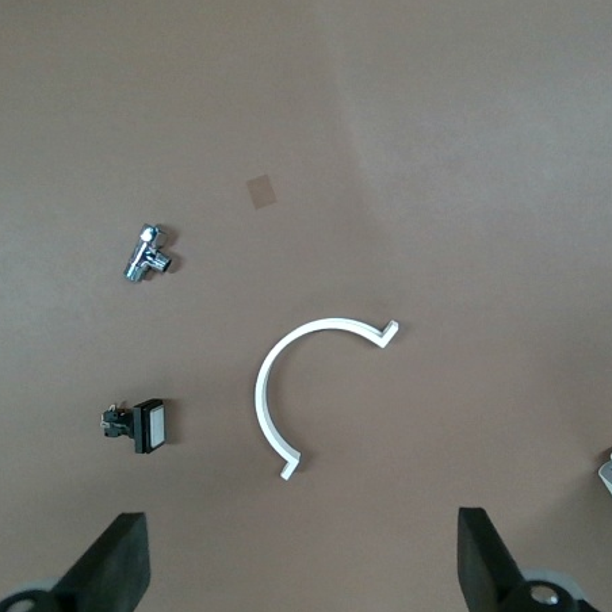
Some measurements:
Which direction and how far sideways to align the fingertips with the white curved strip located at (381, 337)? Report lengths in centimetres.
Estimate: 5.2 centimetres right.

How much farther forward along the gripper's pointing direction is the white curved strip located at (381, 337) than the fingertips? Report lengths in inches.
14.5 inches or so.

